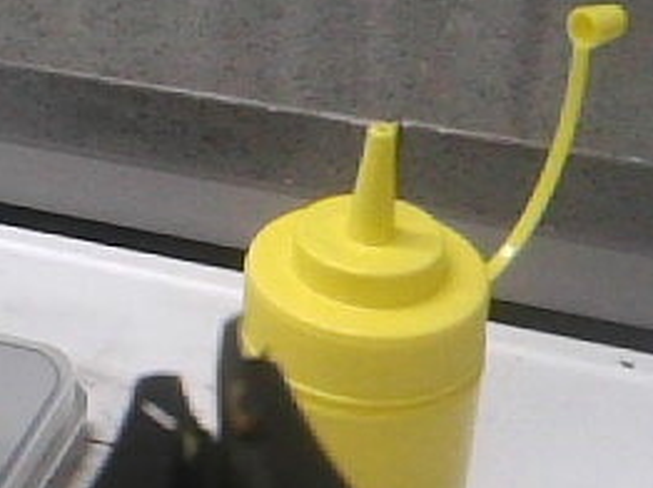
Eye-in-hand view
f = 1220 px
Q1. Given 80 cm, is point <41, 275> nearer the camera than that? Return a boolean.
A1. true

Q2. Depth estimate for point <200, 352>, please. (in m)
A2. around 0.548 m

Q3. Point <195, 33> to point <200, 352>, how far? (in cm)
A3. around 17.1 cm

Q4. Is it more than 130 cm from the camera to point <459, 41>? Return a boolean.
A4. false

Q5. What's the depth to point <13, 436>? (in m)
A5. around 0.432 m

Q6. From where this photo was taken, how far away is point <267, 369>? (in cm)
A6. around 11.6 cm

